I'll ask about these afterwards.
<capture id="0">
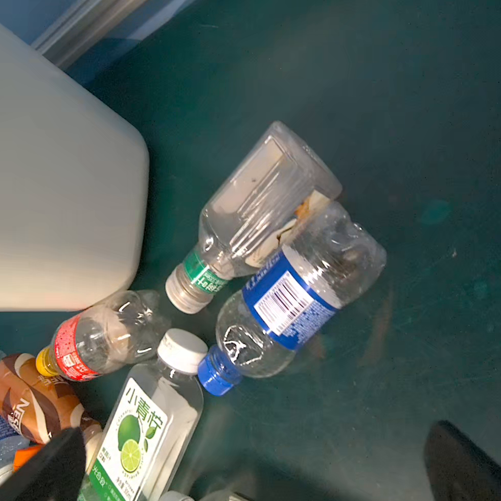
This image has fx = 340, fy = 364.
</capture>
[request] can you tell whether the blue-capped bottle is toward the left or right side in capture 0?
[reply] right
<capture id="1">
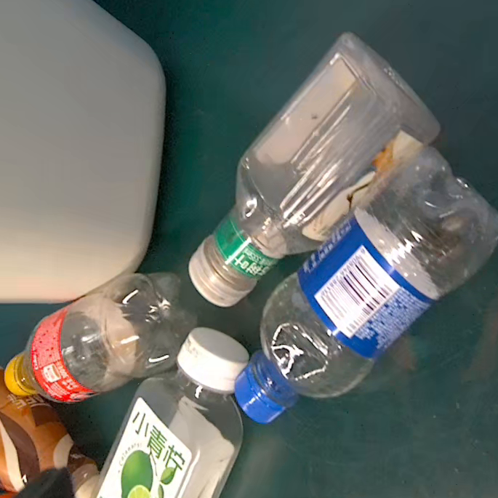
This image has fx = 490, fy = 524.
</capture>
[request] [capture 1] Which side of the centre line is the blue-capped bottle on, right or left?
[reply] right
